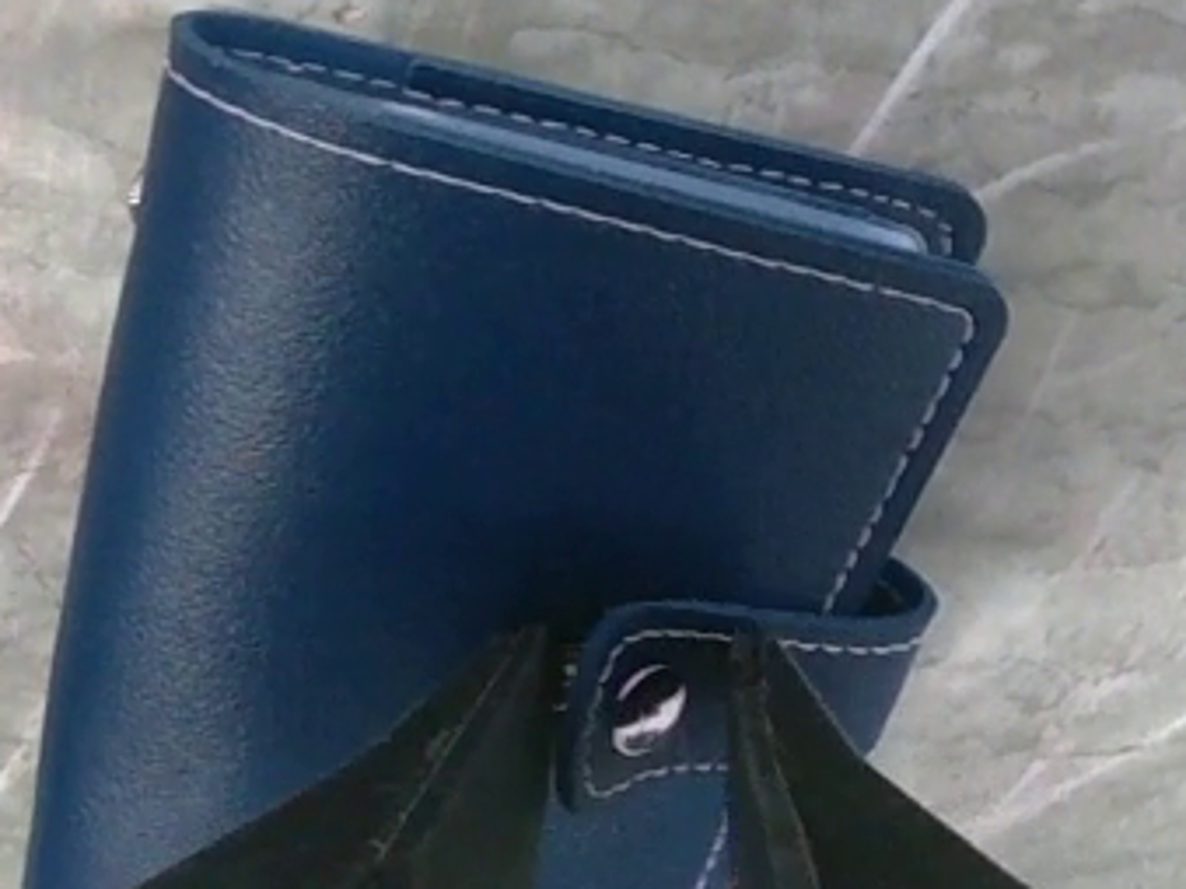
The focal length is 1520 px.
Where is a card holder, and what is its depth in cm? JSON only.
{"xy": [558, 341], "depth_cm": 13.1}
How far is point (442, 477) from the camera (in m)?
0.136
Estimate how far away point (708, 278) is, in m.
0.131
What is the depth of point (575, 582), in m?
0.145
